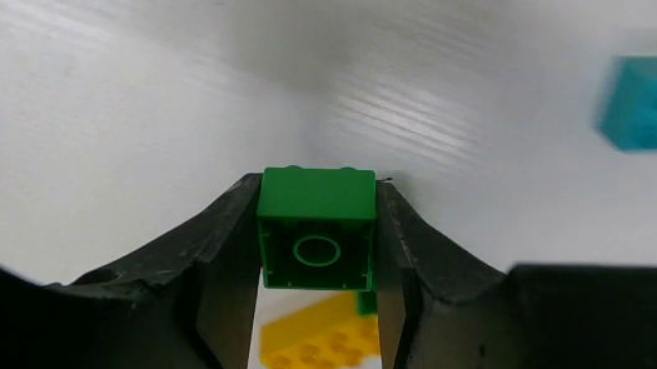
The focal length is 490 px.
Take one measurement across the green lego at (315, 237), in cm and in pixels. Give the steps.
Real span ~ 3.5 cm
Edge pixels: (314, 287), (317, 169)
Span in the image = sqrt((317 - 314)**2 + (287 - 169)**2) = 118 px
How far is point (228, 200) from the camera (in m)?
0.12
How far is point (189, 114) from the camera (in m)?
0.18
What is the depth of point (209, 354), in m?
0.08
